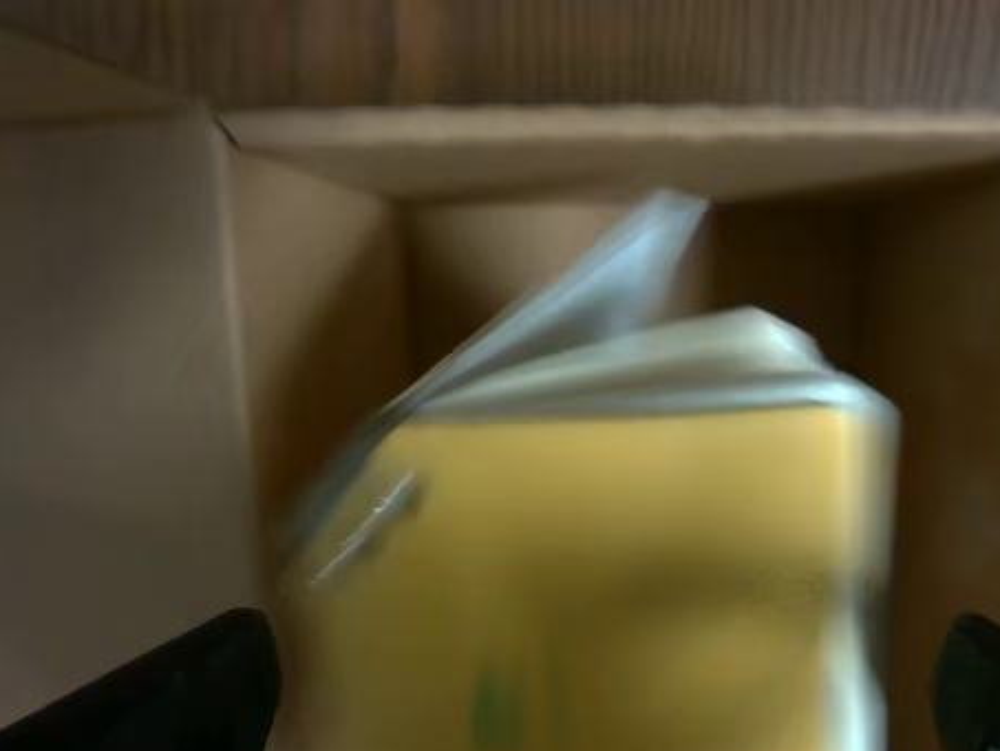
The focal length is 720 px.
To reach the box seen at (184, 277), the hand has to go left.
Projected onto the approach axis, the distance from the fingertips to the box seen at (184, 277) comes to 3.7 cm.
Seen from the wrist camera, the box seen at (184, 277) sits off the gripper axis vertically, at 4.0 cm up.
